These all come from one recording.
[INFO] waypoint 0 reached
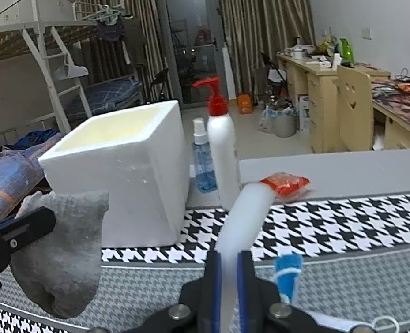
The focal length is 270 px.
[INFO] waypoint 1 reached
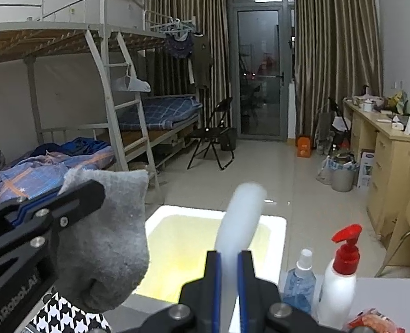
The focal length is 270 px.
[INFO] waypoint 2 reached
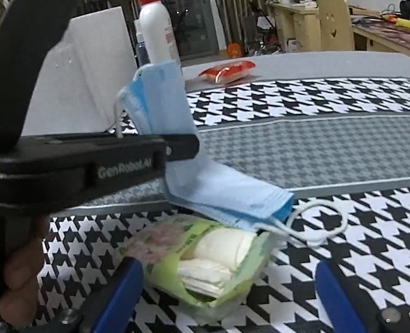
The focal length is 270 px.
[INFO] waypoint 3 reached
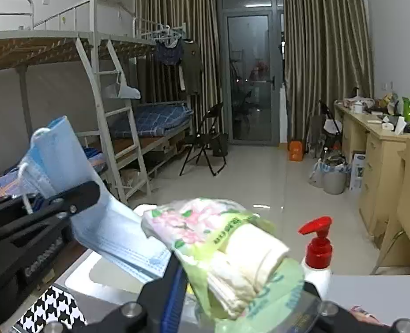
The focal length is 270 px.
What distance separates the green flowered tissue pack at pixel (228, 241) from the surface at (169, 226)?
3 centimeters
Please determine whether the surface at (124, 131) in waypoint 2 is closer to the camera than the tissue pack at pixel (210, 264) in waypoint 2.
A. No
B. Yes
A.
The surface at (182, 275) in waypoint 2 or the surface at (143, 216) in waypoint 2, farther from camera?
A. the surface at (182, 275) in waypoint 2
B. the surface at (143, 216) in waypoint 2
B.
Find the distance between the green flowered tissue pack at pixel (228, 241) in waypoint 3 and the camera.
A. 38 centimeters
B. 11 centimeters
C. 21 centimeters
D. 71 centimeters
B.
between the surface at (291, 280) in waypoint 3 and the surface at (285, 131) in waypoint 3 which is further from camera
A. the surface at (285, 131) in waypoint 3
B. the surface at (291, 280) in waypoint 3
A.
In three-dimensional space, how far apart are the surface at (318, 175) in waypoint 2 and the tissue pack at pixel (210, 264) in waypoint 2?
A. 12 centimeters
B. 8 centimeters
A.
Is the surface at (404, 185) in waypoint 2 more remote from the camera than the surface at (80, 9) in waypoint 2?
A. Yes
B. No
B.
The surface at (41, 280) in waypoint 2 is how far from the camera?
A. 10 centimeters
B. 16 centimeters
B.
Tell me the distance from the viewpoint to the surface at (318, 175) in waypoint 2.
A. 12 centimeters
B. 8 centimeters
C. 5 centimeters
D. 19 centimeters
D.
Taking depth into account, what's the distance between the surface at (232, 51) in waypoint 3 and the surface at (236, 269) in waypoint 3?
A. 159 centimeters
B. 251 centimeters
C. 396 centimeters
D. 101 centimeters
C.
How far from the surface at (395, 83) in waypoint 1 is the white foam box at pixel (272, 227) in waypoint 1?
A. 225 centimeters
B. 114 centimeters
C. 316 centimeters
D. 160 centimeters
C.
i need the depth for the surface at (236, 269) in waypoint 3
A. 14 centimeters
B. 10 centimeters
B.
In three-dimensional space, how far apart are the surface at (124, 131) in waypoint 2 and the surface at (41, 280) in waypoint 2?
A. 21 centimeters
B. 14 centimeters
A.
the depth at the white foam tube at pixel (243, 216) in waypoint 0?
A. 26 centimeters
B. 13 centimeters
B.
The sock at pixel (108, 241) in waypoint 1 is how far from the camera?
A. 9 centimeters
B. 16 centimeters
B.
